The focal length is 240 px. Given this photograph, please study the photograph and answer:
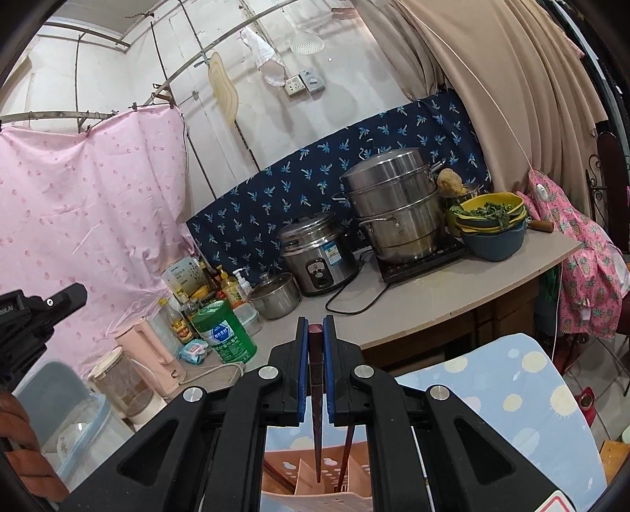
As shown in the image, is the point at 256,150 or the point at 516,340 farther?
the point at 256,150

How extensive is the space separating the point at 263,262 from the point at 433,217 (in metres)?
0.836

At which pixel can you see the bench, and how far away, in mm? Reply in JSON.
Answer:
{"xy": [453, 299], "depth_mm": 522}

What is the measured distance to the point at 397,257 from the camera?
0.714 m

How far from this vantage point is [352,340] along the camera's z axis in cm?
56.7

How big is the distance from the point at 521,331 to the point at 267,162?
1295 millimetres

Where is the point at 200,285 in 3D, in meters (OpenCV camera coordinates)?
(-0.573, 0.104, 1.109)

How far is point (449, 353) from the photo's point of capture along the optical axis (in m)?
0.678

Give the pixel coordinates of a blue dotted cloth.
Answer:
(512, 394)

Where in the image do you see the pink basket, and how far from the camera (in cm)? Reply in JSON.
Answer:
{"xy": [299, 469], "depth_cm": 22.1}

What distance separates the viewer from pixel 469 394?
1.020 ft

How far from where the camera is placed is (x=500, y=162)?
0.706 m

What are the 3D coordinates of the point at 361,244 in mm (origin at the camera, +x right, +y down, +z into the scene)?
(204, -92, 1092)

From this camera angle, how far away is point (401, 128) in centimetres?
86.3

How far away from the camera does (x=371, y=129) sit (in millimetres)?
879

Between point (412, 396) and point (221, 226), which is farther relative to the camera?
point (221, 226)

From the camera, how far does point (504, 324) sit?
1.965 feet

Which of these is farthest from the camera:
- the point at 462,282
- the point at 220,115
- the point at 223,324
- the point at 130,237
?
the point at 220,115

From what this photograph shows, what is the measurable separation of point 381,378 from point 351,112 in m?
1.168

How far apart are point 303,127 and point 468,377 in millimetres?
1126
